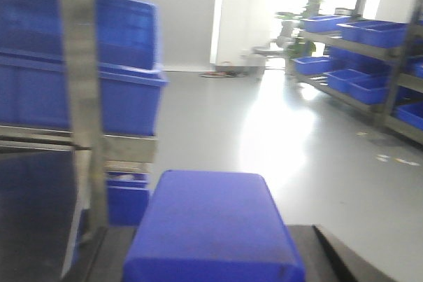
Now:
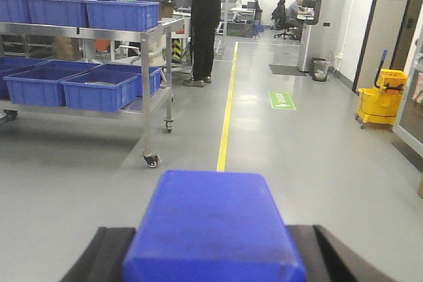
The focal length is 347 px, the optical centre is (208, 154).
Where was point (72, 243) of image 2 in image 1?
hidden
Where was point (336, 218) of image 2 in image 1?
[421, 223]
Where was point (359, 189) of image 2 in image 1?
out of view
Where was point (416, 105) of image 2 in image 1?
out of view
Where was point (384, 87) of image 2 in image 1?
out of view
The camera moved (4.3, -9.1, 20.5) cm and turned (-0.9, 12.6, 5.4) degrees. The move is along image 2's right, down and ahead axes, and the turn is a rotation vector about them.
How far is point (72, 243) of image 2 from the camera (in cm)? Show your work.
In image 1: hidden, so can't triangulate
Depth ≈ 155.3 cm
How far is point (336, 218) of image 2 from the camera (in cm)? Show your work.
In image 1: (421, 223)
Lens distortion: small
Corrected for the turn = (421, 223) rotated by (0.9, -12.6, -5.4) degrees = (331, 196)
Parallax in y = 196 - 218 = -22 px
Pixels from centre = 196 - 154 = 42 px
Depth = (focal length × move down - pixels from centre × move ahead) / parallax = (347 × (-9.1) - 42 × 20.5) / (-22) = (-3157.7 - 861) / (-22) = -4018.7 / (-22) = 182.7 cm
